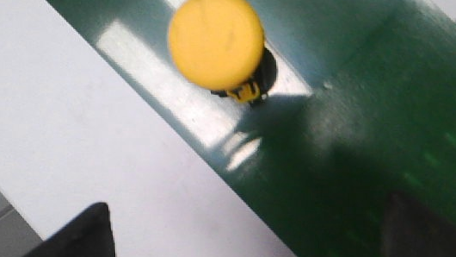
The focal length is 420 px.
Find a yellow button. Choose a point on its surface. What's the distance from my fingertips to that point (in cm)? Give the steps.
Where the fingertips would meet: at (254, 230), depth ≈ 11.7 cm
Yellow button: at (216, 29), depth ≈ 14.9 cm
Forward = object depth - fingertip depth = 14.9 - 11.7 = 3.2 cm
Right of the fingertips ≈ -1.3 cm
Down from the fingertips ≈ -6.2 cm
Straight-line distance = sqrt(forward^2 + right^2 + down^2) = sqrt(3.2^2 + (-1.3)^2 + (-6.2)^2) = 7.1 cm
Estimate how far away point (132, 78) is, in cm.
24.7
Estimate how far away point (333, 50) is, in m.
0.233
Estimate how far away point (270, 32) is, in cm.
23.7
